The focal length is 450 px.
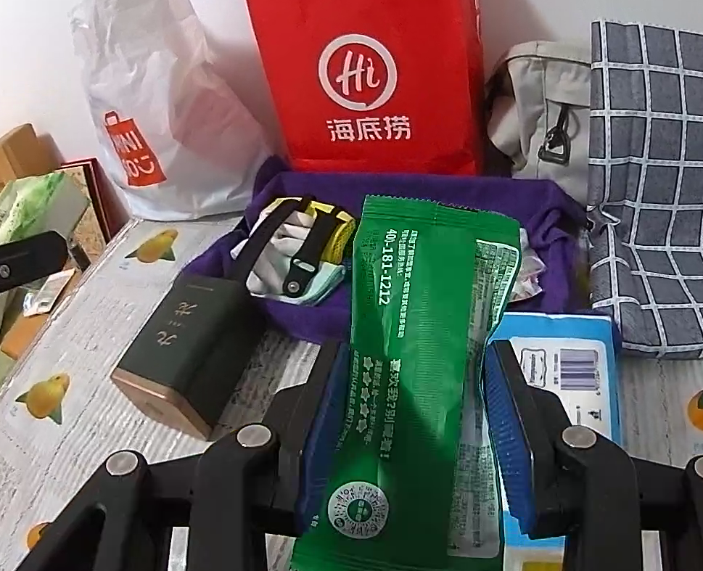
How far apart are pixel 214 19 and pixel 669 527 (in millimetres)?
695

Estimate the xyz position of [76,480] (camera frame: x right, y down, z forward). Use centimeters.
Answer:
(-25.0, 17.7, 31.7)

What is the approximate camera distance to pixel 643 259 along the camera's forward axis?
341mm

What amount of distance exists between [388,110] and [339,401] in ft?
1.304

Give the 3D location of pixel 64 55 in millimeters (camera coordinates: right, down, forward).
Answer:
(-588, -421, 663)

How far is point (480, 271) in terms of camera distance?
5.22 inches

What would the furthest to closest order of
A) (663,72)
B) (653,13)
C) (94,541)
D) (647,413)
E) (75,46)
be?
(75,46), (653,13), (663,72), (647,413), (94,541)

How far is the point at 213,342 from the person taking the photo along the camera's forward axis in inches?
13.14

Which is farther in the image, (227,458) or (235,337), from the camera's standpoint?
(235,337)

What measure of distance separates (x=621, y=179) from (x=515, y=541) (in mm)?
310

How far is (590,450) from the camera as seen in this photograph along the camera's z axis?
7.1cm

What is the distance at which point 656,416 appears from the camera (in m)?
0.257

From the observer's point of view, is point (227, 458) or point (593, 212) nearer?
point (227, 458)

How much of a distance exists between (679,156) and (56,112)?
108.5 cm

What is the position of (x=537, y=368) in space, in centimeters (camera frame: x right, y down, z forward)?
(11.1, 5.3, 25.3)

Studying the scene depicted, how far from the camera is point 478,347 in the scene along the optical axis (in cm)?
12.5

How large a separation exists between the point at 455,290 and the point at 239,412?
0.273 meters

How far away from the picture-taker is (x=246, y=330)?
0.371 m

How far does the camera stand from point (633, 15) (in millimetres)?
374

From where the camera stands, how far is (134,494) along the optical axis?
0.067 m

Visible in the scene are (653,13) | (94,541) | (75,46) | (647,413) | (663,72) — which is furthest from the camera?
(75,46)

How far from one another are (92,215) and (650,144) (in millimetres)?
998

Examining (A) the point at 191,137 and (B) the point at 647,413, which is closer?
(B) the point at 647,413
